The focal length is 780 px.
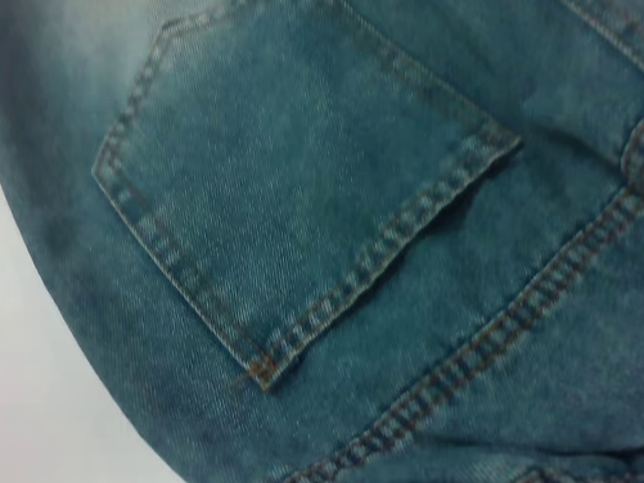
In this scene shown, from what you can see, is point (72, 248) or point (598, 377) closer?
point (598, 377)

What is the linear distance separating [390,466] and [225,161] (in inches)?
4.94

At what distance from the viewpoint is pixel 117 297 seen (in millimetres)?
282

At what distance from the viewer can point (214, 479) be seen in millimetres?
247

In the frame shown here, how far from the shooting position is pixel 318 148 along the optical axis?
0.914ft

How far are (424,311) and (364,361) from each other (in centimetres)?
2.5

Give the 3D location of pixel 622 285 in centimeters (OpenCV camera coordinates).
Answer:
(8.9, 1.3, 23.0)

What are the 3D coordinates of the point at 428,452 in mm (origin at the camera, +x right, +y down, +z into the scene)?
(32, 63, 230)

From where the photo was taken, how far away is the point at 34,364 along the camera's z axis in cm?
28.2

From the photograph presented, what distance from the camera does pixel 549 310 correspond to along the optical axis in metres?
0.23

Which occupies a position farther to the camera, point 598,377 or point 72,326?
point 72,326

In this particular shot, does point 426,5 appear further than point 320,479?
Yes

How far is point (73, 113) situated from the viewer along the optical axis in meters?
0.32

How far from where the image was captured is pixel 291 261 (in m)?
0.27

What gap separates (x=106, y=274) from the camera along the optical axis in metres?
0.29

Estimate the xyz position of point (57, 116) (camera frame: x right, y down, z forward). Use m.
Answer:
(-0.108, -0.051, 0.323)

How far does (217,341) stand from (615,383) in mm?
126

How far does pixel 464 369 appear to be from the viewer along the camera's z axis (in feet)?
0.77

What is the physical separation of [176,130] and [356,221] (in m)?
0.09

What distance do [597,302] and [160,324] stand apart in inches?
5.71

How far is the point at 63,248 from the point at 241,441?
105 millimetres
